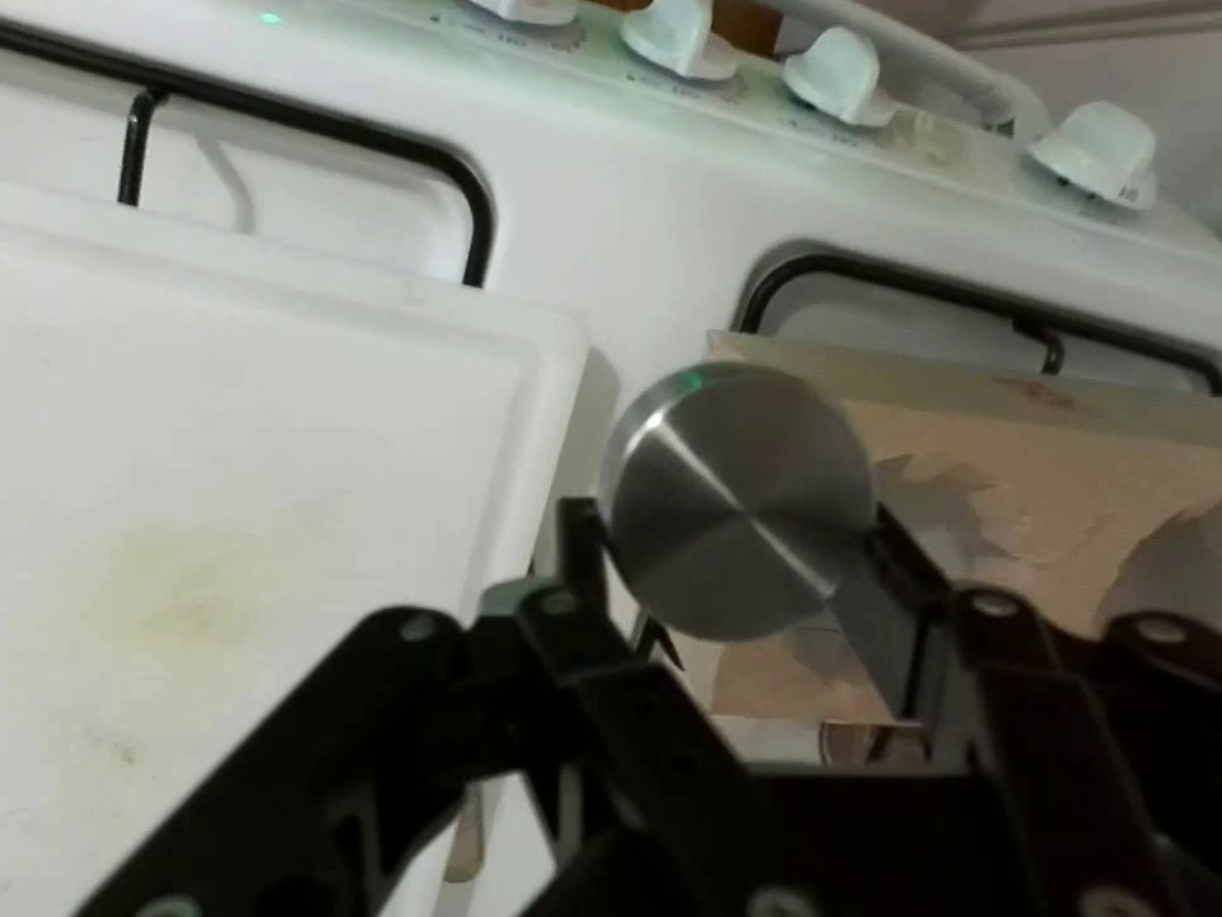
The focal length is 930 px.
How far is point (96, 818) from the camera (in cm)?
34.9
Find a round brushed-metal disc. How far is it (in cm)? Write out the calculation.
Location: (738, 504)
Opposite edges: (693, 366), (781, 628)
Span in the image = √((781 - 693)² + (628 - 366)²) = 276 px
True span ≈ 4.7 cm
Distance = focal length · true span / span in the image = 930 · 4.7 / 276 = 15.8 cm
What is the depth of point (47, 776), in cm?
34.1
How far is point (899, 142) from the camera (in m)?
0.38
